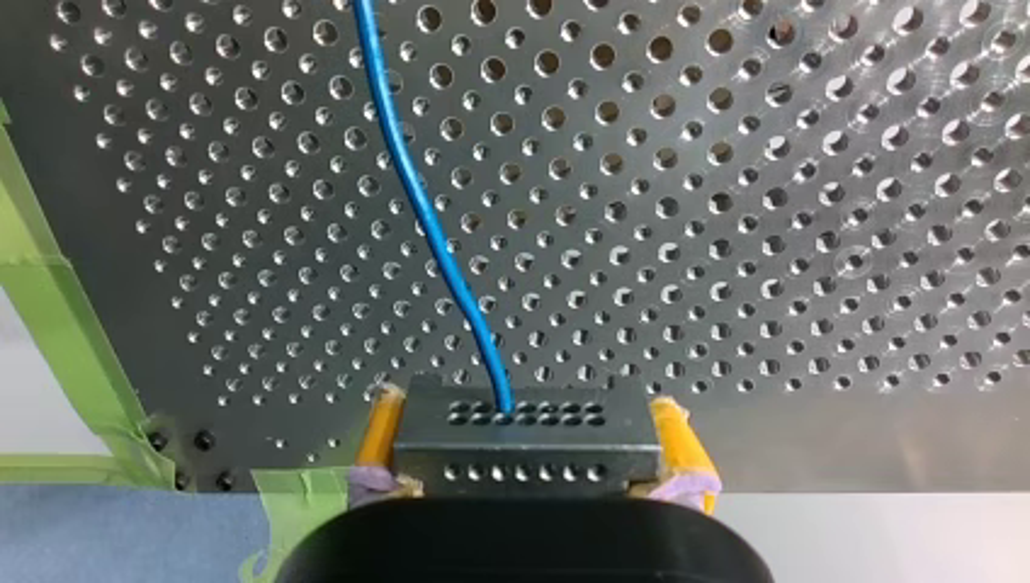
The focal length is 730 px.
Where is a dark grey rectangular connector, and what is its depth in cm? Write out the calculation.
Location: (574, 445)
Endpoints: (399, 436), (654, 436)
Size in the image = 654 - 399 = 255 px
Physical size ≈ 3.9 cm
Depth = focal length × physical size / size in the image = 730 × 3.9 / 255 = 11.2 cm
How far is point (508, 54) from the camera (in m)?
0.266
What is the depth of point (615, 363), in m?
0.334
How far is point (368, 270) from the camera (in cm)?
32.6
